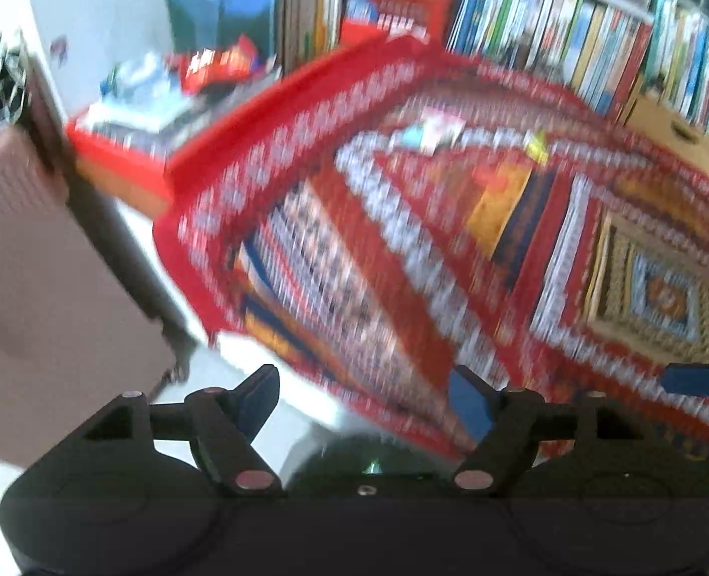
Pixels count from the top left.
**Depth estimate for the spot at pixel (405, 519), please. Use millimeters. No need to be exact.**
50 millimetres

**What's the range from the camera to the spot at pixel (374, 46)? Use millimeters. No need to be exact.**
535 millimetres

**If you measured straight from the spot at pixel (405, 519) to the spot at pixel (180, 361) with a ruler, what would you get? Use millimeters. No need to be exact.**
1009 millimetres

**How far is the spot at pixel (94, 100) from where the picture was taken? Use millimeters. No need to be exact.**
425 millimetres

